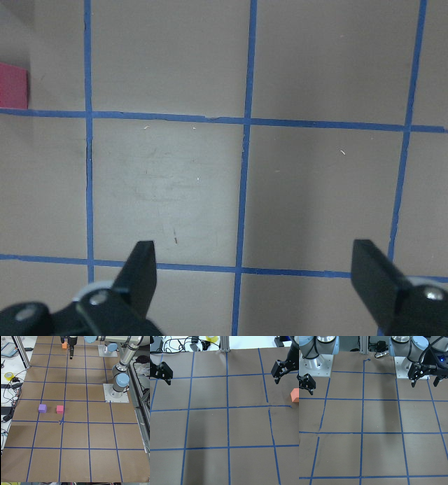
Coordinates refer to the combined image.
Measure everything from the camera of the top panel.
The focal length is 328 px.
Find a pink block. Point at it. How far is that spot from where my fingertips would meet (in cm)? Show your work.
Where the fingertips would meet: at (253, 246), depth ~ 15.9 cm
Pink block: at (12, 84), depth ~ 45.9 cm
Forward = object depth - fingertip depth = 45.9 - 15.9 = 30.0 cm
Right of the fingertips ~ -31.8 cm
Down from the fingertips ~ -15.4 cm
Total distance = sqrt(forward**2 + right**2 + down**2) = sqrt(30.0**2 + (-31.8)**2 + (-15.4)**2) = 46.4 cm
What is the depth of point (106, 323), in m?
0.085
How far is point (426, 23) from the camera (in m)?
0.470
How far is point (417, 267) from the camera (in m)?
0.525
